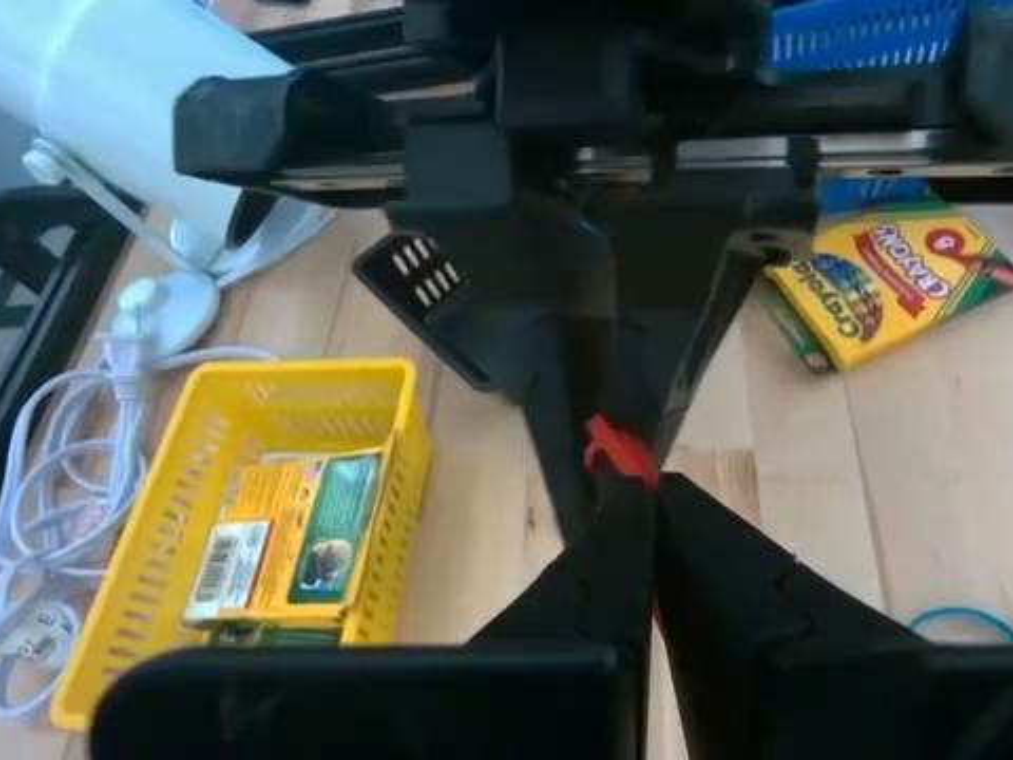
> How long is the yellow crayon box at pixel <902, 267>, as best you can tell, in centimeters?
10.8cm.
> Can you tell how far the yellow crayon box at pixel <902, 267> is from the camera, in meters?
0.329m.
